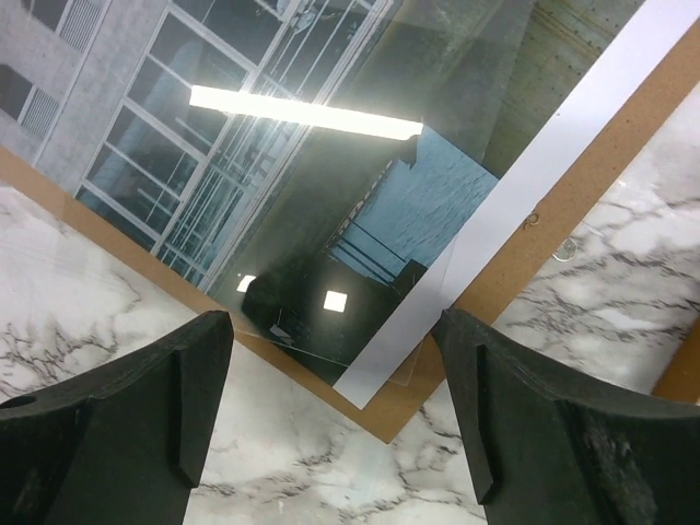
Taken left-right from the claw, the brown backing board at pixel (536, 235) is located 2.6in to the right.
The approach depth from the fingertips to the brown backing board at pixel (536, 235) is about 0.7in.
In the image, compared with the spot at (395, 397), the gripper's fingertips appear higher.
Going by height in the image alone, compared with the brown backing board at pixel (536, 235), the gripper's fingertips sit lower.
